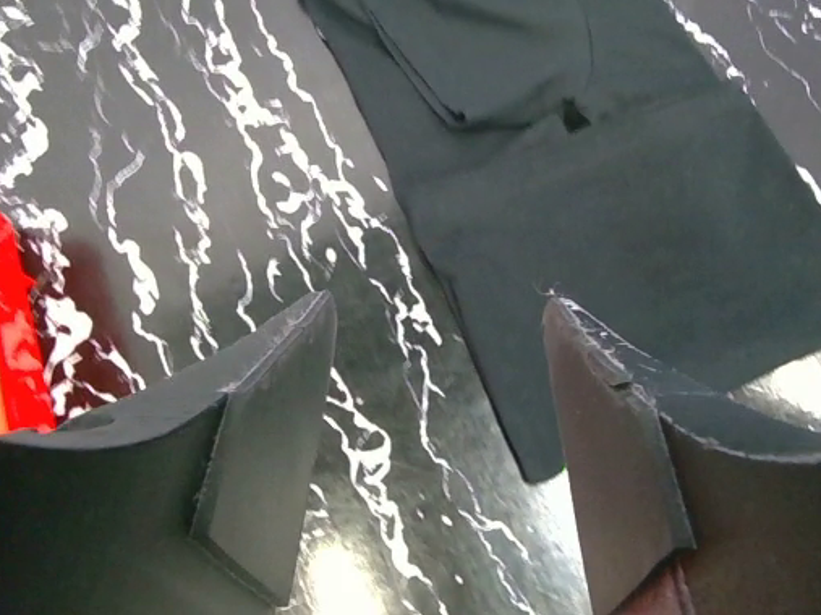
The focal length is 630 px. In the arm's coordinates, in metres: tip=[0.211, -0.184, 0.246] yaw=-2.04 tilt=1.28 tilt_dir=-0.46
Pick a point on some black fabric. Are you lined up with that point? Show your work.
Black fabric: pixel (572, 156)
Going straight down, the gripper lands at: (455, 433)
Gap right in the picture: about 0.077 m
Gap up in the picture: about 0.174 m
Picture right, in the arm's axes = (cos(yaw), sin(yaw)) = (cos(-2.04), sin(-2.04)) = (-0.452, -0.892)
Picture up, in the arm's axes = (-sin(yaw), cos(yaw)) = (0.892, -0.452)
Move = gap right * picture right + gap up * picture up = 0.077 * (-0.452, -0.892) + 0.174 * (0.892, -0.452) = (0.120, -0.147) m
Target = tip + move = (0.211, -0.184) + (0.120, -0.147) = (0.331, -0.331) m
Distance to move = sqrt(0.120^2 + (-0.147)^2) = 0.190 m
Lined up (within 0.02 m)? 0.190 >= 0.02, so no
